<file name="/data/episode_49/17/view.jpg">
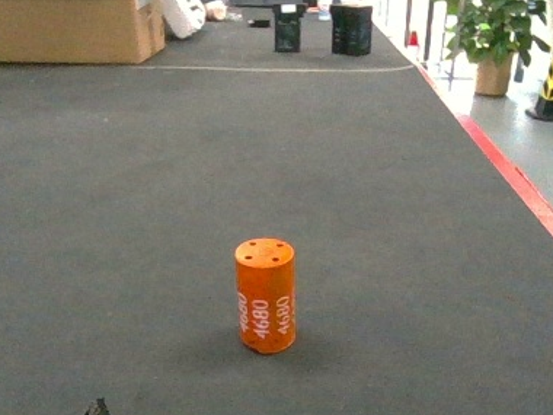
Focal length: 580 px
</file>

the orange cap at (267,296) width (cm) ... 4.2
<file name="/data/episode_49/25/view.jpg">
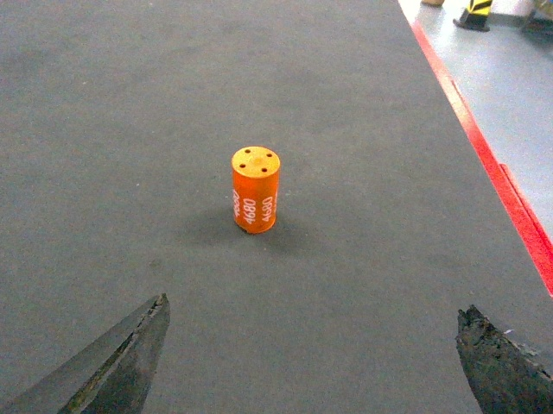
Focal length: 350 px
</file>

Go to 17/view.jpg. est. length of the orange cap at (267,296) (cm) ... 8.9
